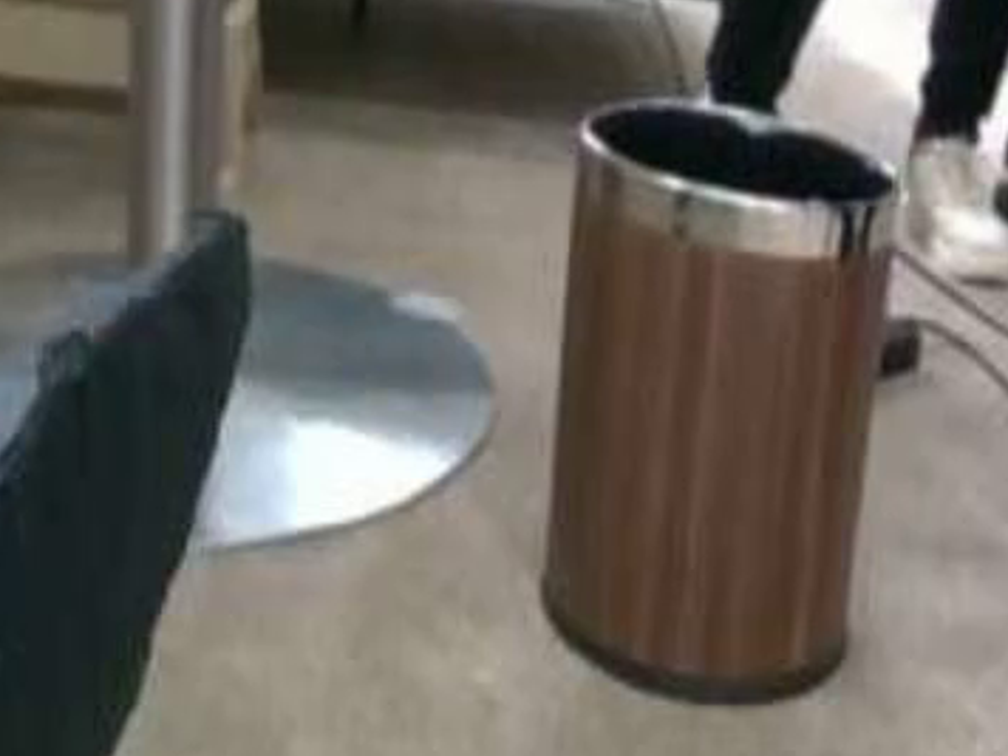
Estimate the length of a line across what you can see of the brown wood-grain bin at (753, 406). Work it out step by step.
Physical size ≈ 21.6 cm
Opposite edges: (561, 388), (868, 418)
Size in the image = √((868 − 561)² + (418 − 388)²) = 308 px
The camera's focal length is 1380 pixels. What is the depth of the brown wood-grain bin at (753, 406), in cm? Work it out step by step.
Distance from the camera = focal length × physical size / size in the image = 1380 × 21.6 / 308 = 96.8 cm
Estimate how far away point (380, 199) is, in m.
1.763
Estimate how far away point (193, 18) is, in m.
1.195
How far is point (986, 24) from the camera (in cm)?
209.1
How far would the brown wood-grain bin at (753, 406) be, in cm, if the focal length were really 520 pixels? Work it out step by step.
Distance from the camera = focal length × physical size / size in the image = 520 × 21.6 / 308 = 36.5 cm
